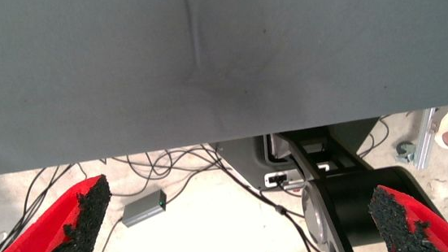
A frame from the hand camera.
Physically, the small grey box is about 0.22m in length.
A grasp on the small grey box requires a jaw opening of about 0.10m.
